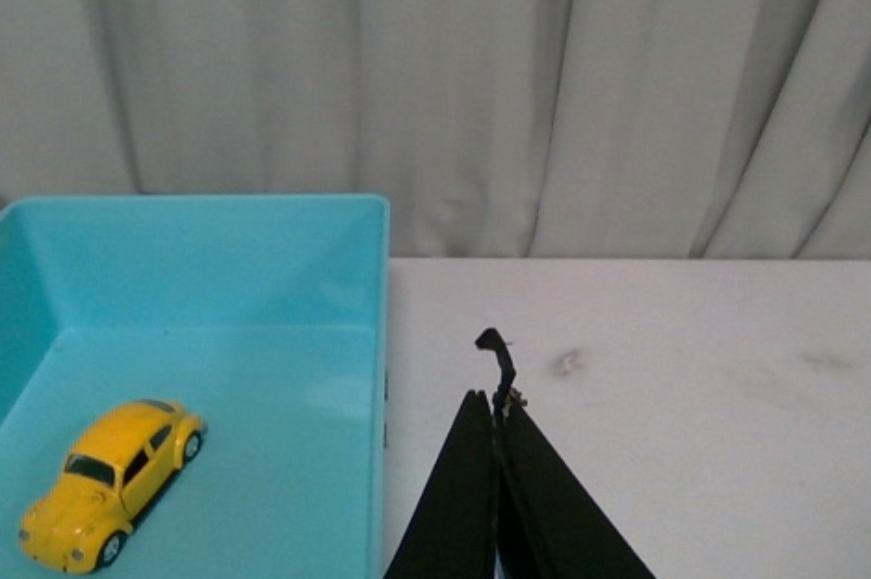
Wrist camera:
Can you tell whether the car is broader than 3.5 inches? (Y/N)
N
